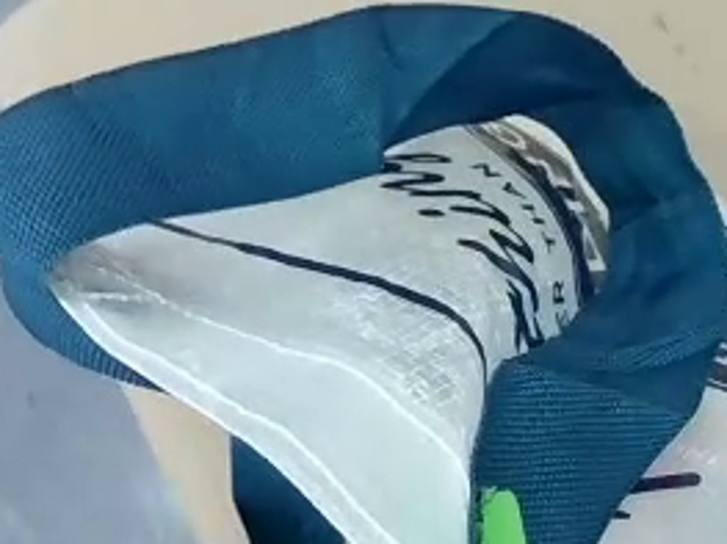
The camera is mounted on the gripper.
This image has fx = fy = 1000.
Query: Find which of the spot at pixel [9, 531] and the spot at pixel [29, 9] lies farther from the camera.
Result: The spot at pixel [9, 531]
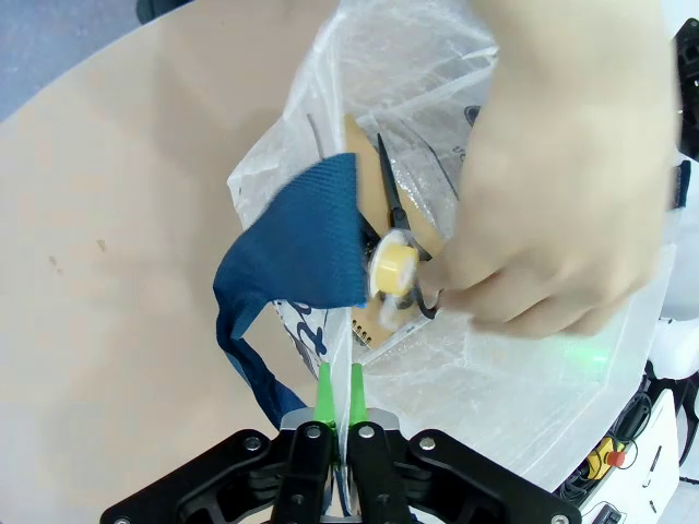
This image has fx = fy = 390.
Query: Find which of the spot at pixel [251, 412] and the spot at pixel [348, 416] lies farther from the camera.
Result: The spot at pixel [251, 412]
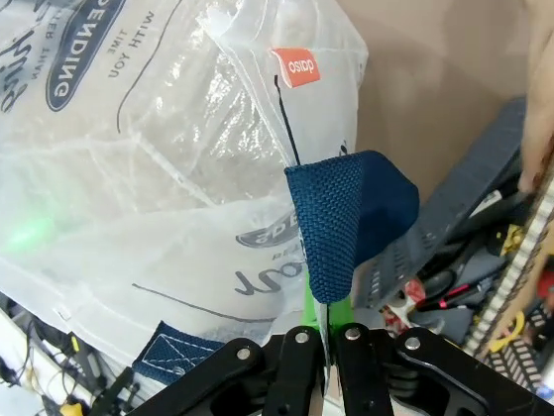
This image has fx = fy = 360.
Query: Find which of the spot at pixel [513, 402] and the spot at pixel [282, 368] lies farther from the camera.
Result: The spot at pixel [282, 368]
